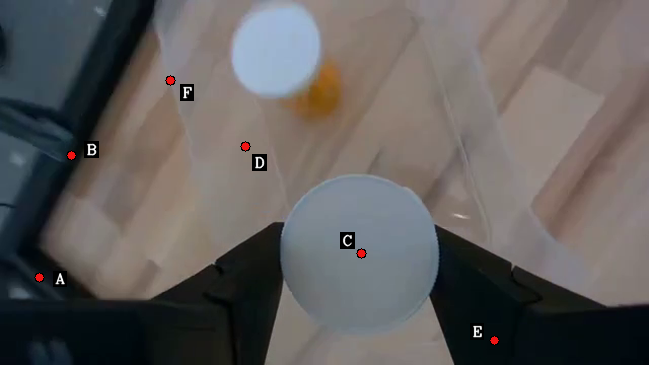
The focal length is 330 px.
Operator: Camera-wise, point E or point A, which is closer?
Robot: point E
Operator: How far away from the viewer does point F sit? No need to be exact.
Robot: 9 inches
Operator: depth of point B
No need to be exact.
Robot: 10 inches
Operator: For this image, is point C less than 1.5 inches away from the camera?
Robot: nope
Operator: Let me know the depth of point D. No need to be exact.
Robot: 9 inches
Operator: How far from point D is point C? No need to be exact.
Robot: 6 inches
